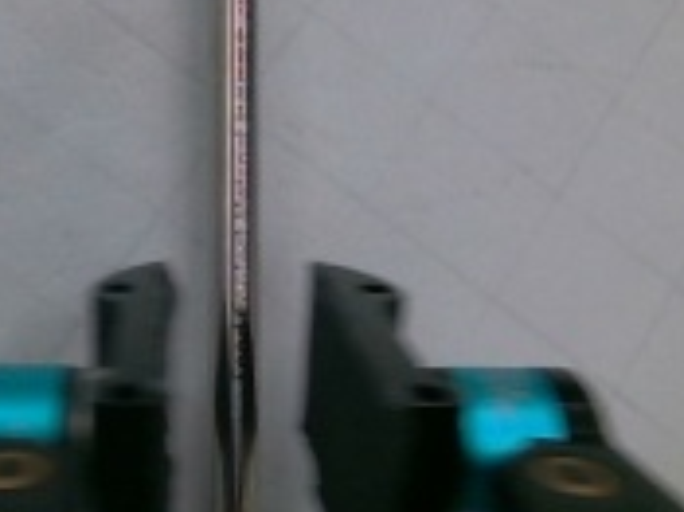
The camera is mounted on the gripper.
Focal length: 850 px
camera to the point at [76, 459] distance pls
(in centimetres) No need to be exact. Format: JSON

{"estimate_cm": 7}

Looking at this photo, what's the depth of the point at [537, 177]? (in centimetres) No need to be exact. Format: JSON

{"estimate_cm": 14}

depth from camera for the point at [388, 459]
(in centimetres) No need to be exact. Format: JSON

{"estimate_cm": 8}

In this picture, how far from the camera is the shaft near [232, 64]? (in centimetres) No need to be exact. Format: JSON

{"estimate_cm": 13}

